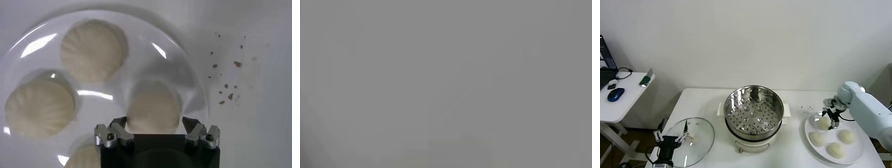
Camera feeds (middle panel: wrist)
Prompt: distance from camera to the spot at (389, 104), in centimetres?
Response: 72.9 cm

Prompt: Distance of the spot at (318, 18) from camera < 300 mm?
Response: no

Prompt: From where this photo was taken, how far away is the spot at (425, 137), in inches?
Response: 27.7 in

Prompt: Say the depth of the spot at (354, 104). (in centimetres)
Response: 75.7 cm

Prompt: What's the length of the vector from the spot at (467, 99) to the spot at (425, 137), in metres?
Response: 0.124 m

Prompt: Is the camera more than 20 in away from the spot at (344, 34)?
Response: yes

